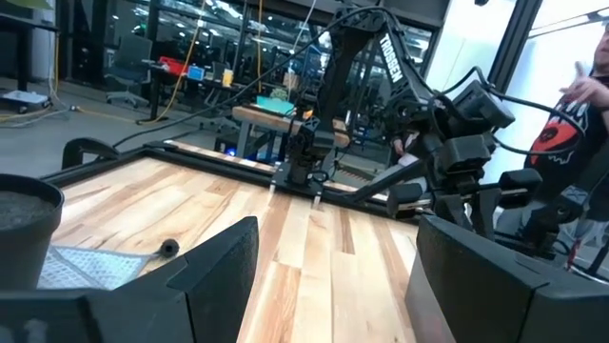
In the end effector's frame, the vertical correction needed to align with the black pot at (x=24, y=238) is 2.9 inches down.
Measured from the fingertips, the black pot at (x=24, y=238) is 10.6 inches away.
